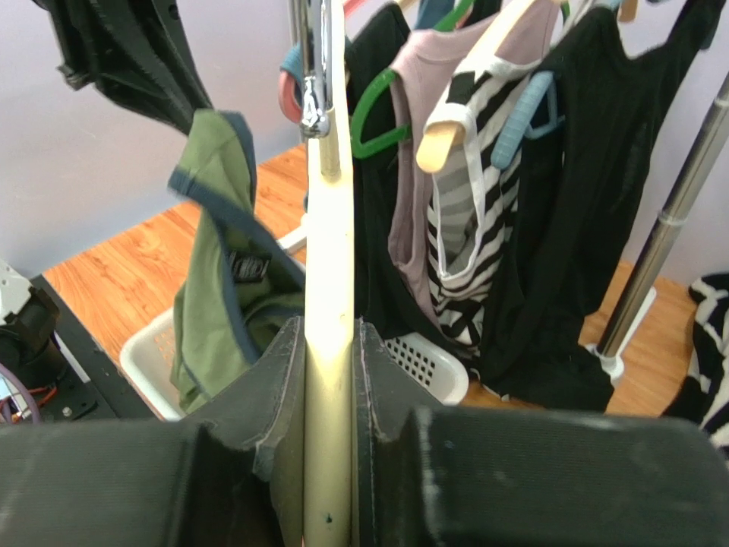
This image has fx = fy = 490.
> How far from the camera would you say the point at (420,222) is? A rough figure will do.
0.50 m
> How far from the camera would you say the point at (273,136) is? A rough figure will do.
1.17 m
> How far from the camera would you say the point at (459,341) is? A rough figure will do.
0.61 m
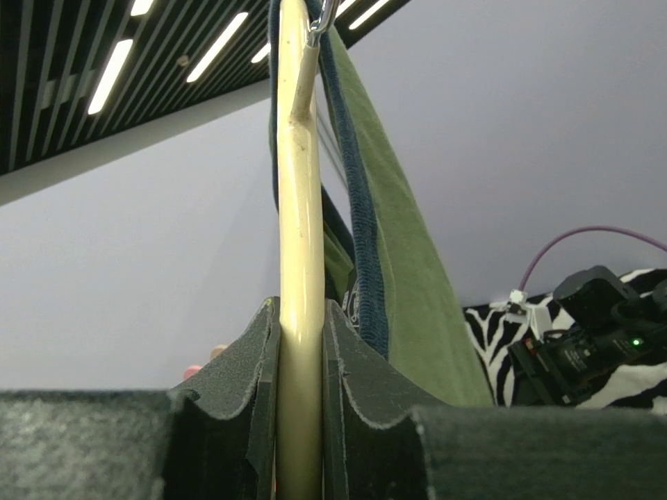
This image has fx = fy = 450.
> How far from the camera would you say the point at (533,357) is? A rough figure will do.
0.64 m
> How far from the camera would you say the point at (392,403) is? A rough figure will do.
0.07 m
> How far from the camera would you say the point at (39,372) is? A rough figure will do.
0.78 m
